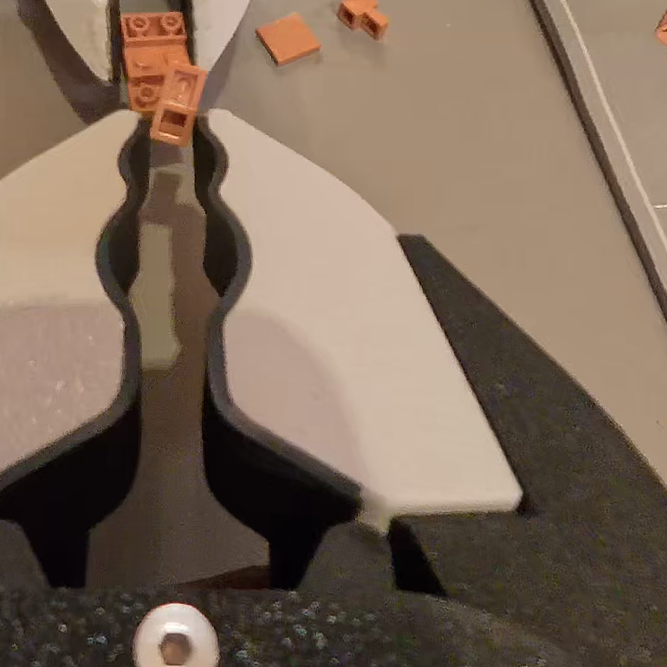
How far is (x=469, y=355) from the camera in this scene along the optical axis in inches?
3.40

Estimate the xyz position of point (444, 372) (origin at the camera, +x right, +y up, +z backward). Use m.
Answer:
(0.011, -0.003, -0.084)

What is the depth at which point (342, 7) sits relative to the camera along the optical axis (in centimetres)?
22.1

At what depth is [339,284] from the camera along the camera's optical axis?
0.091m

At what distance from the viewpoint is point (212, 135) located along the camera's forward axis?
0.361 feet

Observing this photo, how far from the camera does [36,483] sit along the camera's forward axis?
66mm

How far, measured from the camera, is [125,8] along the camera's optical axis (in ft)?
0.701

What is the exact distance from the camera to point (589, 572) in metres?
0.071

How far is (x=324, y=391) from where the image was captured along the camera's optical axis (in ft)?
0.258

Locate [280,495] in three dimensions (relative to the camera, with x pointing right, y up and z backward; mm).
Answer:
(-6, -15, -76)

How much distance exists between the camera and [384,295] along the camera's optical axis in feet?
0.298
